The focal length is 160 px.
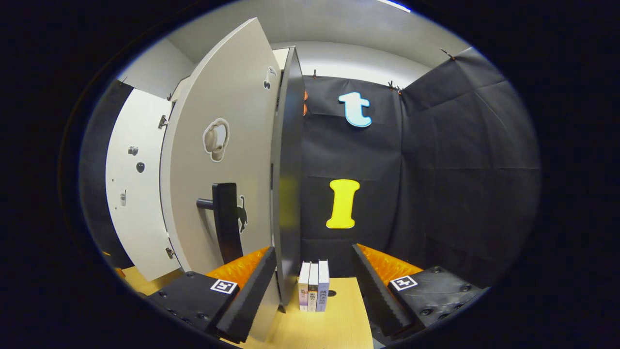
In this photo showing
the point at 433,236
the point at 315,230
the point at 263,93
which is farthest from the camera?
the point at 315,230

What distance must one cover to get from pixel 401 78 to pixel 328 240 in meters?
1.45

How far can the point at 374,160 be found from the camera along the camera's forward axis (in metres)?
0.77

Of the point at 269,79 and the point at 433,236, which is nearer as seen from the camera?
the point at 269,79

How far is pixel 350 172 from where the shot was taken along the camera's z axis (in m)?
0.77

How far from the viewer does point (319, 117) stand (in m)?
0.78

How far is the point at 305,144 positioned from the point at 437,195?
69.7 cm

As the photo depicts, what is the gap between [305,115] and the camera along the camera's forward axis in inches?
30.64

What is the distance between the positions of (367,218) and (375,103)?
77.6cm

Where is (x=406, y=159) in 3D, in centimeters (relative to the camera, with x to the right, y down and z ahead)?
(52.7, -12.3, 73.6)

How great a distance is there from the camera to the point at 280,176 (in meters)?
0.32

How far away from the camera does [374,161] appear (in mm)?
773

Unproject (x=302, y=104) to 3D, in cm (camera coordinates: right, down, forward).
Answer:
(-3.2, -32.8, 53.8)

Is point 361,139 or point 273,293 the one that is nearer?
point 273,293

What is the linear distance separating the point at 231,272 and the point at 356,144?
0.81 meters

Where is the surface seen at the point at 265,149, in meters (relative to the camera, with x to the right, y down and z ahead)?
(-0.088, -0.066, 0.286)

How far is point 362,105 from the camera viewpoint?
0.78 metres

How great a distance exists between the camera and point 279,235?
0.31 m

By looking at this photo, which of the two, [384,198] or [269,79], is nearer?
[269,79]

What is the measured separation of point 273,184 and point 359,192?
565mm

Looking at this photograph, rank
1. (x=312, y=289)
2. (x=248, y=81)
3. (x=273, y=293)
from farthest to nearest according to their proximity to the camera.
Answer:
1. (x=312, y=289)
2. (x=273, y=293)
3. (x=248, y=81)

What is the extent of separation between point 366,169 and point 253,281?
783 mm

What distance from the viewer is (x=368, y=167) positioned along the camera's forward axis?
0.77 metres
